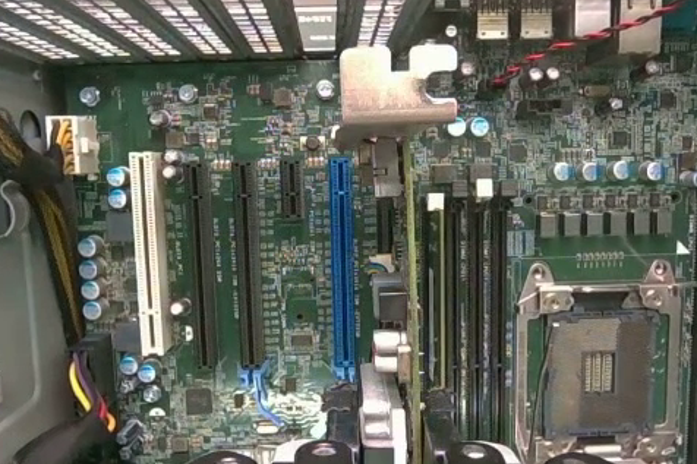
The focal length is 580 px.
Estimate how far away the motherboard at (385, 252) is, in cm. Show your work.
Actual span ≈ 27.2 cm
Edges: (83, 259), (696, 246)
Apparent span = √((696 - 83)² + (259 - 246)²) = 613 px
Distance = focal length · actual span / apparent span = 580 · 27.2 / 613 = 25.7 cm
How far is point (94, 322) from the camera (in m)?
0.251
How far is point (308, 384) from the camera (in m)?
0.259
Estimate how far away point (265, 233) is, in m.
0.252
